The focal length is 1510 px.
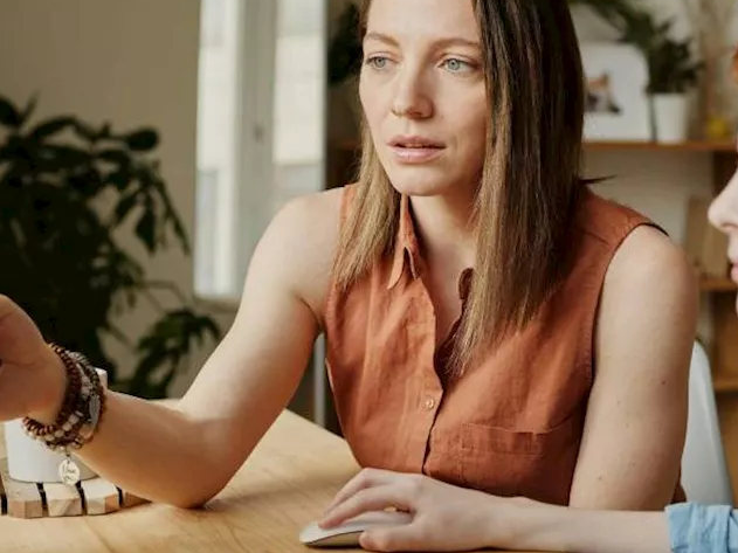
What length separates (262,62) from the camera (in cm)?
353

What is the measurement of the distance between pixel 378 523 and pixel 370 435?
326 mm

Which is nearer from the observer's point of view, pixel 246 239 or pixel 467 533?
pixel 467 533

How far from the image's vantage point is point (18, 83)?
345cm

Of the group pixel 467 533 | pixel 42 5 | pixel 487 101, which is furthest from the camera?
pixel 42 5

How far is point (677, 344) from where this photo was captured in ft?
4.90

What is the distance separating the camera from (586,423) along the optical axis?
1515 millimetres

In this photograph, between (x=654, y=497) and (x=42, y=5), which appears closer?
(x=654, y=497)

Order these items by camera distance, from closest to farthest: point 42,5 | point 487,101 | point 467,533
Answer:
1. point 467,533
2. point 487,101
3. point 42,5

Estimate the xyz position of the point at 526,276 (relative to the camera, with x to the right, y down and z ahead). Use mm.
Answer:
(160, 0, 1528)

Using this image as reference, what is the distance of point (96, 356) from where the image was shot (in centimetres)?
325

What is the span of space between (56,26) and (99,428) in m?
2.24

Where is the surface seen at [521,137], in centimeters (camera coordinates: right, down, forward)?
(15, -14, 151)

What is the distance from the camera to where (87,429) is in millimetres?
1386

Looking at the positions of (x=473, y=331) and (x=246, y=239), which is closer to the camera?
(x=473, y=331)

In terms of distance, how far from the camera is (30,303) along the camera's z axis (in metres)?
3.15

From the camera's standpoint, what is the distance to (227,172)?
3567mm

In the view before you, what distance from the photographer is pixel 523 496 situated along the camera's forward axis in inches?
60.5

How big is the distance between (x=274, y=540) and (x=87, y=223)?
212 cm

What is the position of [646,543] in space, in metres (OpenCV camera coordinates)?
(0.23, 0.22, 1.25)

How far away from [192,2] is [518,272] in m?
2.18

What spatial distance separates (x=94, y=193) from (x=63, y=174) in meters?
0.09

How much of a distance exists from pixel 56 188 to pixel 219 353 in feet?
6.06
